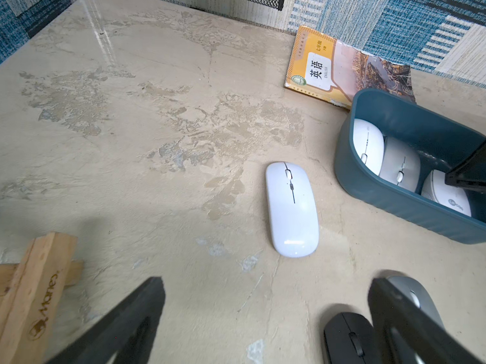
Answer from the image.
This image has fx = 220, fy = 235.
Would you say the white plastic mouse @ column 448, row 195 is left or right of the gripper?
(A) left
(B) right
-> B
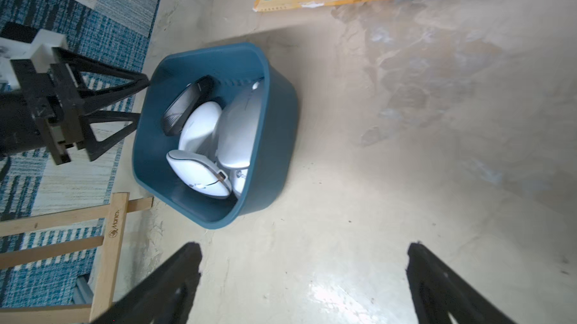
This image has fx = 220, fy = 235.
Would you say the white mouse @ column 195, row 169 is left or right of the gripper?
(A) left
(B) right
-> A
